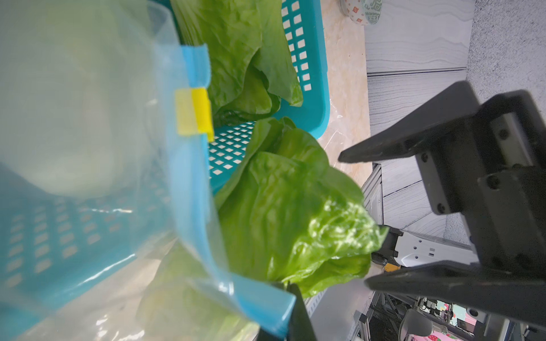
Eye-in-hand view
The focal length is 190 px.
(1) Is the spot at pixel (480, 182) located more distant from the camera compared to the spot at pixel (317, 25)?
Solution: no
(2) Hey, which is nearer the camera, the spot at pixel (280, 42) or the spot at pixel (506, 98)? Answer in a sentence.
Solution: The nearer one is the spot at pixel (506, 98).
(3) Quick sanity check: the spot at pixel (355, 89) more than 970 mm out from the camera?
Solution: no
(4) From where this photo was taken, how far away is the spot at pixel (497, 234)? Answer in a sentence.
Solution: That's 108 mm.
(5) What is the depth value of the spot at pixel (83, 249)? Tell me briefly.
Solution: Roughly 96 mm from the viewpoint.
